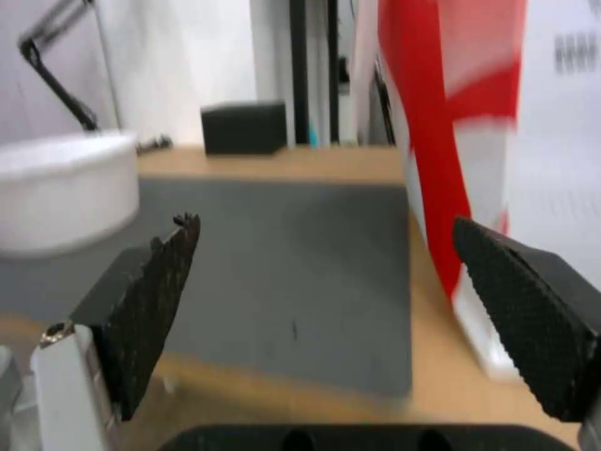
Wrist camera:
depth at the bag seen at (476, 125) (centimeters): 20.3
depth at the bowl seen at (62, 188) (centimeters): 38.5
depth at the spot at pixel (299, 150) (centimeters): 83.7
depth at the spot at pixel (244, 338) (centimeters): 26.5
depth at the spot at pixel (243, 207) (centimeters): 51.4
